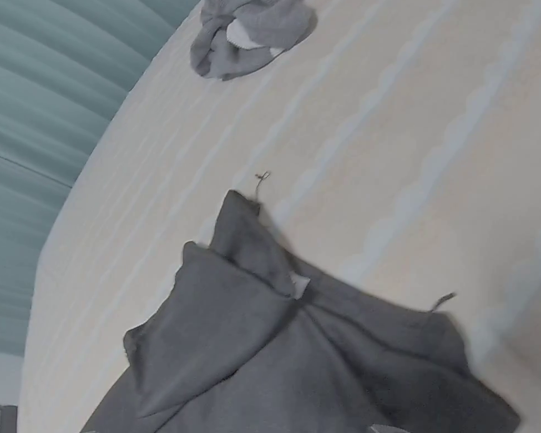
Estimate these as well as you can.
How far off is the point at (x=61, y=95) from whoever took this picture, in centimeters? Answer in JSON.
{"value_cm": 116.8}
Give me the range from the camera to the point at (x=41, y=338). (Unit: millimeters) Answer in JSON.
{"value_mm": 587}
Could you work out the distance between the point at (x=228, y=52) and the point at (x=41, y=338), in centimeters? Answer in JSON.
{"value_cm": 81.2}
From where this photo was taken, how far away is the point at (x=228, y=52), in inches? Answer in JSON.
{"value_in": 15.3}
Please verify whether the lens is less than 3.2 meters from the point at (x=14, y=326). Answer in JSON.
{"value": true}
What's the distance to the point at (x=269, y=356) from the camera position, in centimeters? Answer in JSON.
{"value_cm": 15.9}
